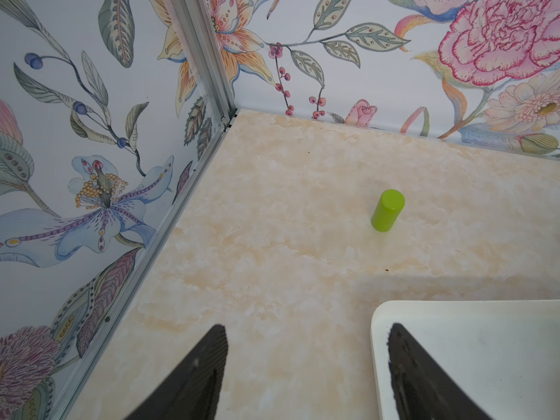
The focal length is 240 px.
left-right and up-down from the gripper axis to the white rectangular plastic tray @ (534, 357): right: 24.3 cm and down: 16.3 cm
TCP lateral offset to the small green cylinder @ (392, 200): right: 10.3 cm
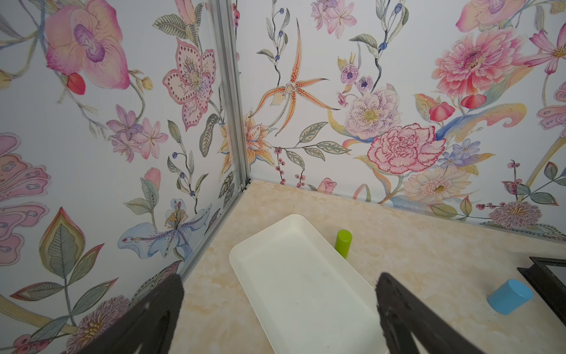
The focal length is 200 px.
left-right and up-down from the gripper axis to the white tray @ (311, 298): right: 5.8 cm and down: 27.2 cm
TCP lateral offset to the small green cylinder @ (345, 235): right: 13.3 cm
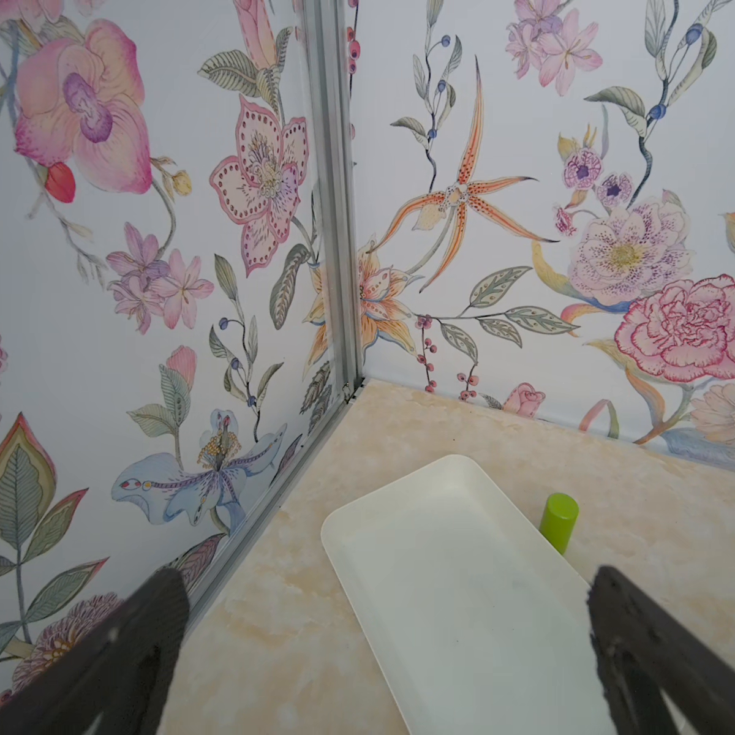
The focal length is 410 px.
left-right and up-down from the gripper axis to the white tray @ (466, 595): right: 7.3 cm and down: 27.7 cm
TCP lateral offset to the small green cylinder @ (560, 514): right: 16.4 cm
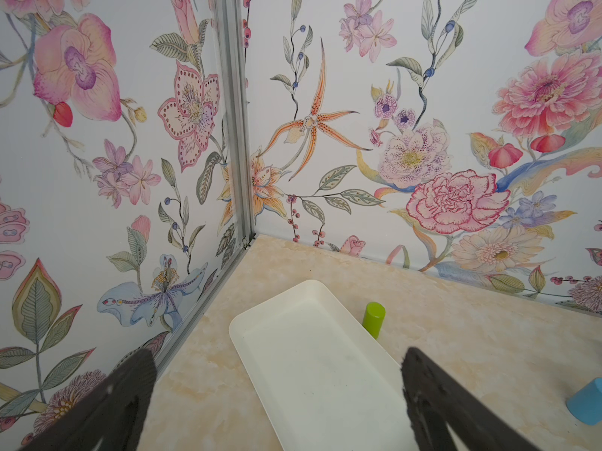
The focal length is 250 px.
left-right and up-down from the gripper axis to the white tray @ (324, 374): right: 6.8 cm and down: 28.0 cm
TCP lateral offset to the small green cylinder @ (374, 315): right: 15.0 cm
